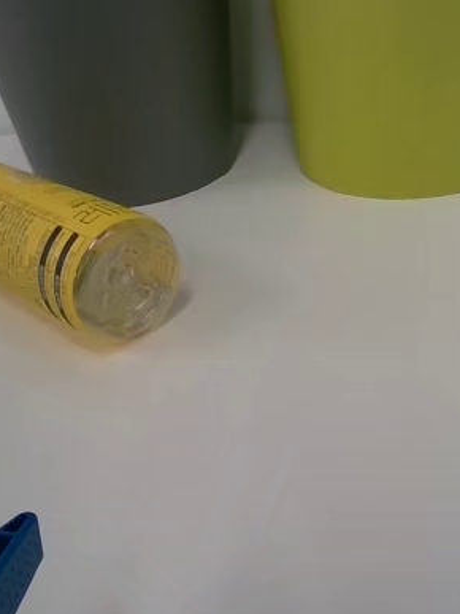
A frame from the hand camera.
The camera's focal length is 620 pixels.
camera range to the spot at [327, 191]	0.43 metres
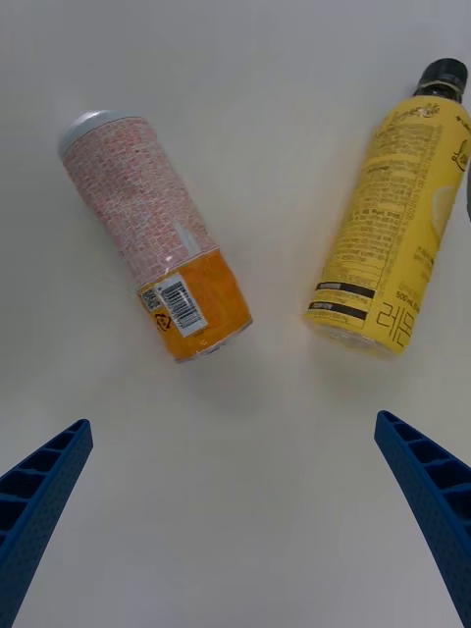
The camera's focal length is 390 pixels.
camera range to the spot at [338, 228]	0.28 metres
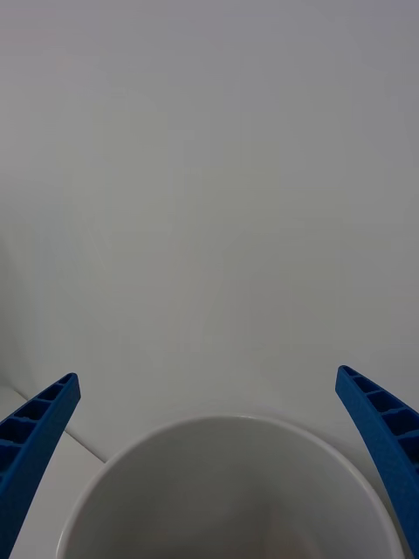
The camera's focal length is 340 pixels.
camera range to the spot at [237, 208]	0.28 metres
